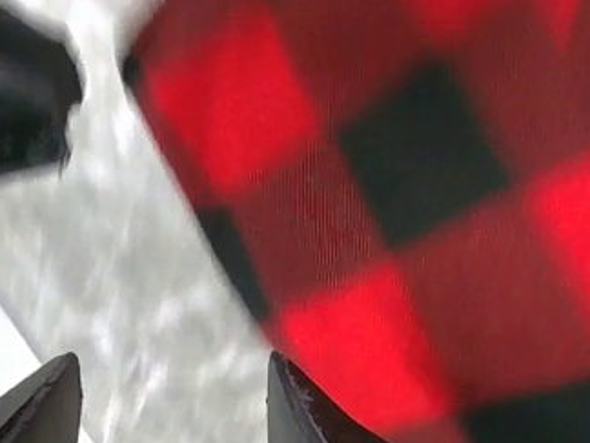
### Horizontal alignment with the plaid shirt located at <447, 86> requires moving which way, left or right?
right

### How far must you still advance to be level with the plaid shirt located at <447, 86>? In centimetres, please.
5.4

